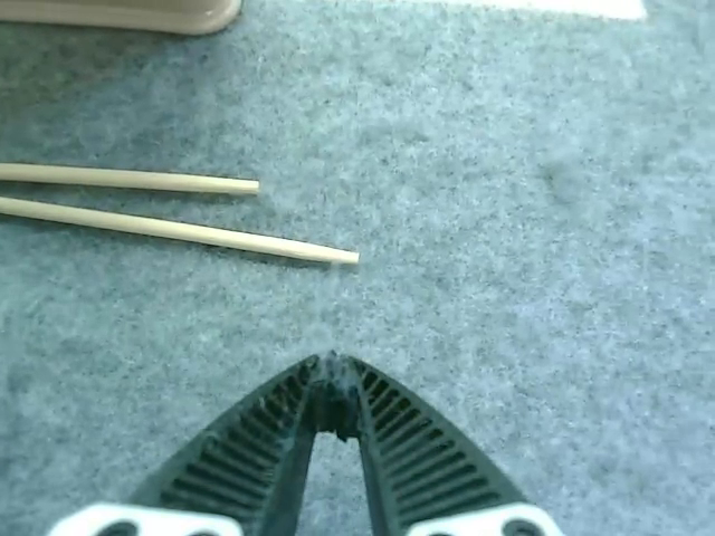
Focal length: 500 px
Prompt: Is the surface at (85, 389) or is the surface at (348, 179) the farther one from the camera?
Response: The surface at (348, 179).

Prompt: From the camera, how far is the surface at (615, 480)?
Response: It's 15.6 centimetres away.

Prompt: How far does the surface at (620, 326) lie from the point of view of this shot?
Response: 17.4 centimetres from the camera.

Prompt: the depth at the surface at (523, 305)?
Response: 17.3 centimetres from the camera.

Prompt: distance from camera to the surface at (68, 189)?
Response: 17.3 centimetres.

